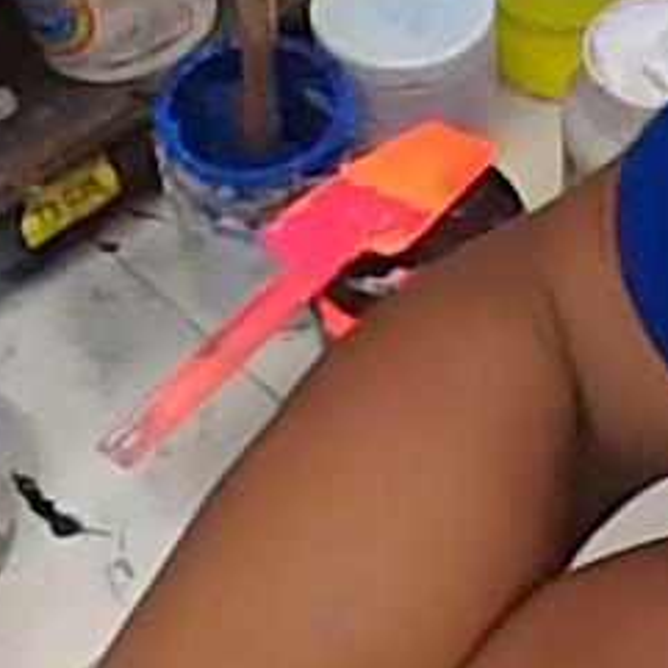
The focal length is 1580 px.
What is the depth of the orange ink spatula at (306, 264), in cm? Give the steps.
Edge pixels: (432, 122), (132, 465)
Physical span ≈ 20.9 cm
Apparent span = √((432 − 132)² + (465 − 122)²) = 456 px
Distance from the camera = focal length × physical span ÷ apparent span = 1580 × 20.9 ÷ 456 = 72.4 cm
